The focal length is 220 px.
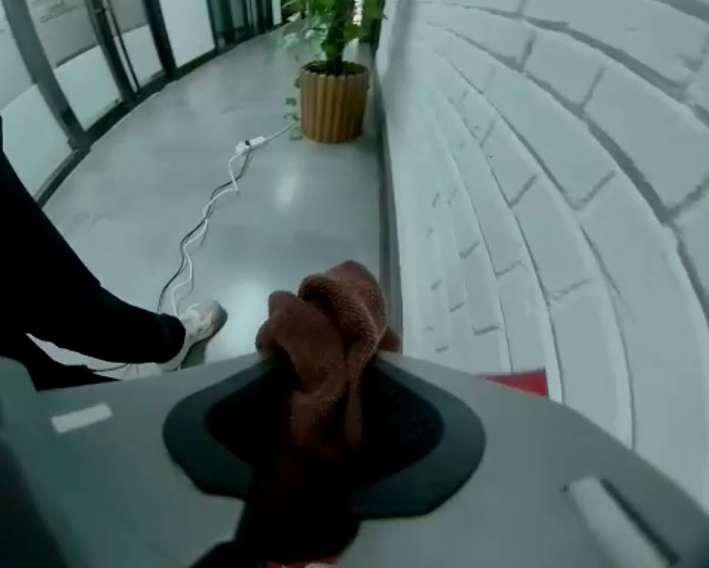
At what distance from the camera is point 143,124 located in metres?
1.11

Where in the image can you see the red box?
(519,384)

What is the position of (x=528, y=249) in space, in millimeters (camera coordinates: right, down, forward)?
(177, -29, 198)

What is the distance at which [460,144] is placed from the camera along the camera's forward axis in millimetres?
321

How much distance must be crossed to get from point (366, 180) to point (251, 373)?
3.297 feet

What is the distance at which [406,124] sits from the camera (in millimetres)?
630

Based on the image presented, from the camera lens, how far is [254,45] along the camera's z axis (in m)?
2.21

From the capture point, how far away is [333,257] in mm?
777

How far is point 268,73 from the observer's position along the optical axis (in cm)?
152.7

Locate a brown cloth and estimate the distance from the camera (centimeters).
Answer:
(326, 327), 10.2 centimeters

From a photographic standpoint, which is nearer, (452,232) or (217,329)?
(452,232)

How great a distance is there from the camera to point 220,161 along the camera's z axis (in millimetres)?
940

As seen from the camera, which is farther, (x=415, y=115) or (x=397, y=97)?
(x=397, y=97)

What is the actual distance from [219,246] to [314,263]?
0.38 meters

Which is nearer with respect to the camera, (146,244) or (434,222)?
(434,222)

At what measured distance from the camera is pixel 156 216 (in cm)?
77.0

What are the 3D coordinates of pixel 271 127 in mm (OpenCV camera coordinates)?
(-499, -947, 1095)

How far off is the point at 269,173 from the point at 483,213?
0.97 meters

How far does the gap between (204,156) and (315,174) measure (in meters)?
0.68
